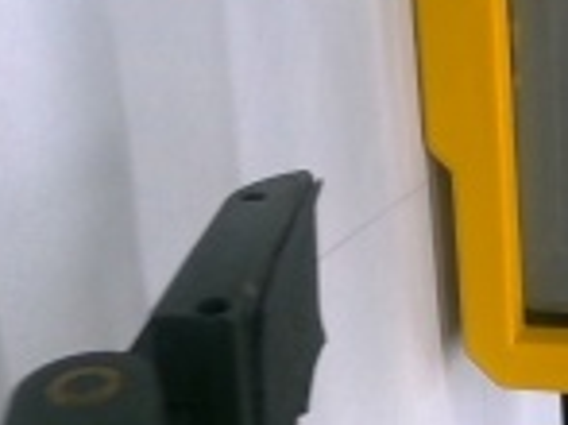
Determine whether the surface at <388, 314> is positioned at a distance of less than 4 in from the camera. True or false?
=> False.
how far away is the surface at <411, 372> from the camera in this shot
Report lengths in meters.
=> About 0.245 m.
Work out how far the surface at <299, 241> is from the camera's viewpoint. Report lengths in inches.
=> About 3.7 in.
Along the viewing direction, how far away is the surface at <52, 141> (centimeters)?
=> Maybe 12.2 cm.
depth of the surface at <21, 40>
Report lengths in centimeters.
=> It's 11.7 cm away.
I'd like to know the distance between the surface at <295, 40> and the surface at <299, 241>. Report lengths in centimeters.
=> Just about 9.7 cm.
